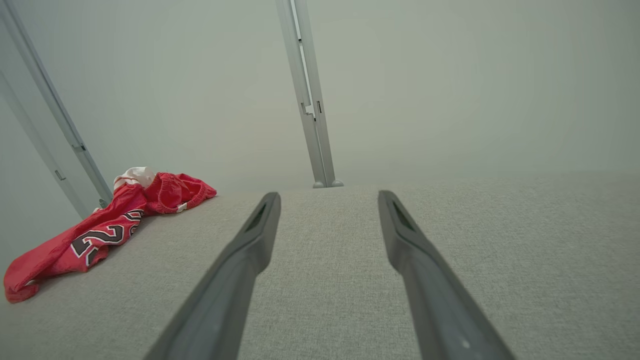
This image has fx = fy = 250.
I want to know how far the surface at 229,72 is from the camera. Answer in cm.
Approximately 73.7cm.
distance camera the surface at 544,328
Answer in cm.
I'd say 19.2cm.
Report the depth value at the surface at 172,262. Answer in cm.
It's about 35.5cm away.
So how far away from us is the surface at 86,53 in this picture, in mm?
Roughly 806mm.
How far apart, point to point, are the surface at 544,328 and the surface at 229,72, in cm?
Just about 83.9cm.
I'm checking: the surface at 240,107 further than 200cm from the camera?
no
